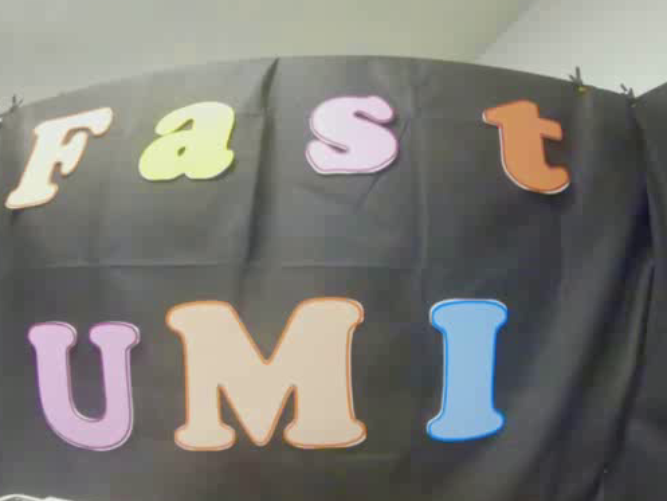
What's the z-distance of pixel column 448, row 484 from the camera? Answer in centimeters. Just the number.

72.1

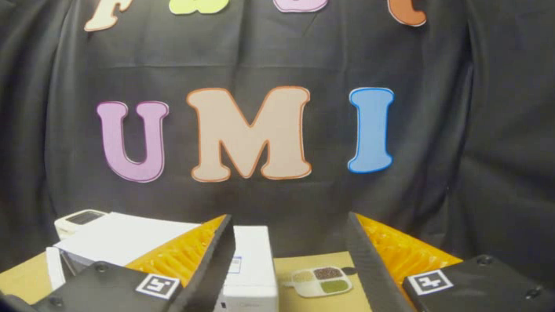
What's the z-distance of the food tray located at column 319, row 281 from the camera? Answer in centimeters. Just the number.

65.6

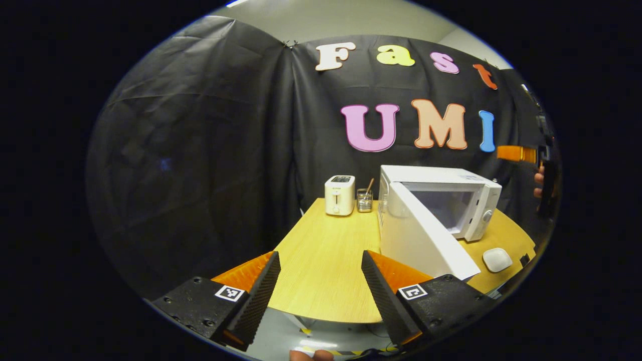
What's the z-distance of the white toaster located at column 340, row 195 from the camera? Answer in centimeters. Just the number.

63.7

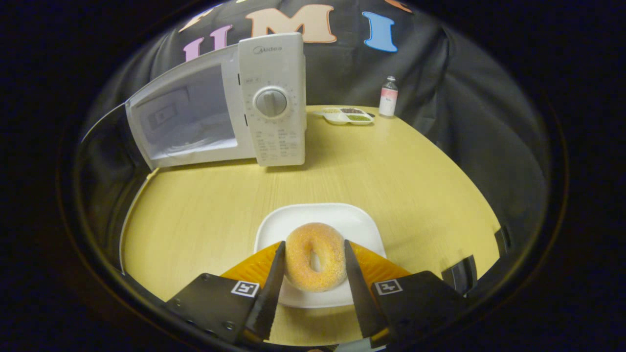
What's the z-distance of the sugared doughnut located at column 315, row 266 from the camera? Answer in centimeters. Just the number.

12.7

